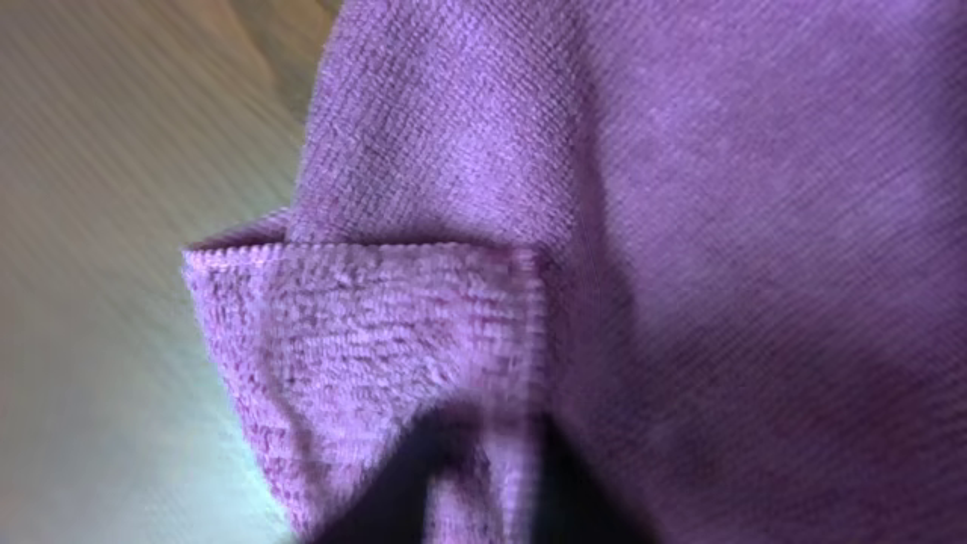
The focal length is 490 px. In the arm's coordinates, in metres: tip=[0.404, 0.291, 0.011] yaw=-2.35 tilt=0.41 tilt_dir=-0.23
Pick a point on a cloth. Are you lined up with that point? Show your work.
Cloth: at (676, 163)
Where the gripper would land: (481, 443)
Error right in the image ≈ 0.036 m
Error up in the image ≈ 0.056 m
Image right, in the arm's axes = (cos(yaw), sin(yaw)) = (cos(-2.35), sin(-2.35)) = (-0.703, -0.711)
Image up, in the arm's axes = (-sin(yaw), cos(yaw)) = (0.711, -0.703)
Move = error right × image right + error up × image up = 0.036 × (-0.703, -0.711) + 0.056 × (0.711, -0.703) = (0.015, -0.065) m
Goal = tip + move = (0.404, 0.291) + (0.015, -0.065) = (0.419, 0.226) m
Distance to move = √(0.015² + (-0.065)²) = 0.067 m
Lined up (within 0.02 m)? 0.067 ≥ 0.02, so no
